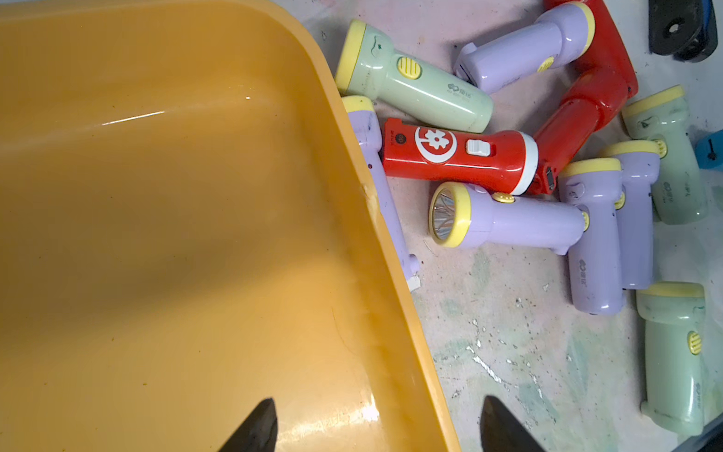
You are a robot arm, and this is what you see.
measured depth of point column 89, row 395: 0.191 m
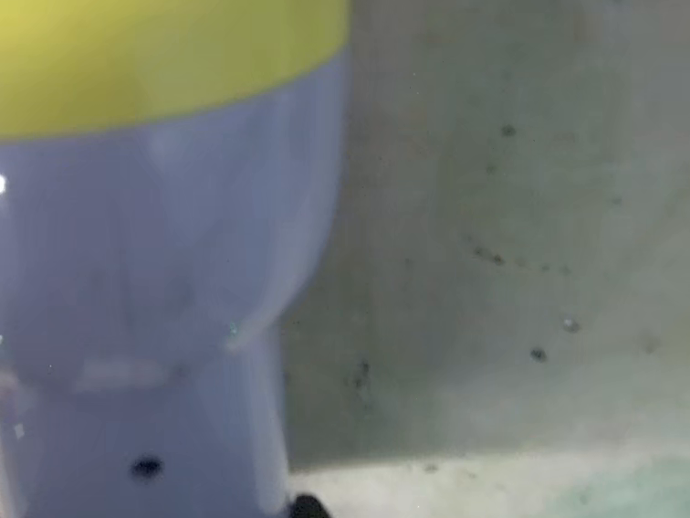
measured depth of point column 430, row 176: 0.091 m
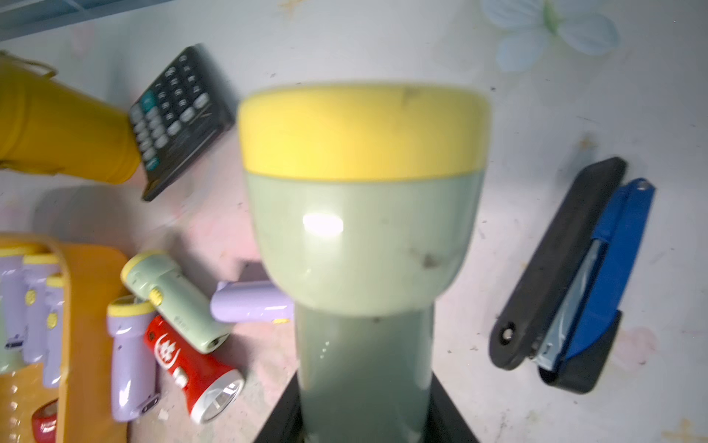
measured depth of point column 155, row 311: 0.281 m
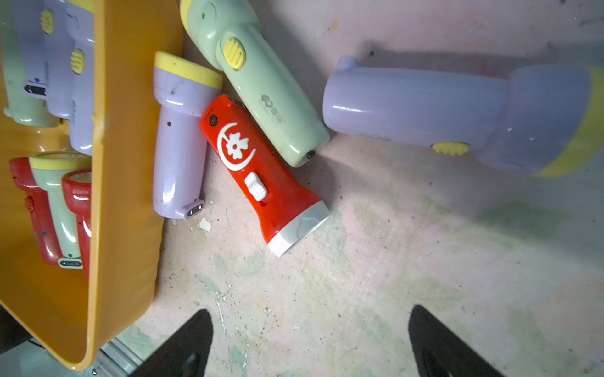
measured depth of the red flashlight at column 261, row 173: 0.145 m
